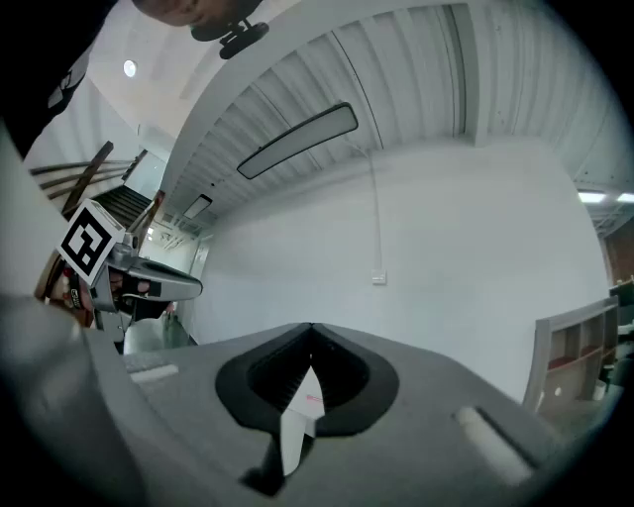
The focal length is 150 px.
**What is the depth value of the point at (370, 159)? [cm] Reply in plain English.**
Roughly 127 cm.

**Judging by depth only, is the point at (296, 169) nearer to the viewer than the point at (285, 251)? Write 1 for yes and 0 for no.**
0

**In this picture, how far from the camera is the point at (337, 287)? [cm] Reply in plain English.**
Estimated at 104 cm.

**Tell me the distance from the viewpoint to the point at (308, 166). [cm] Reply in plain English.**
The depth is 161 cm.

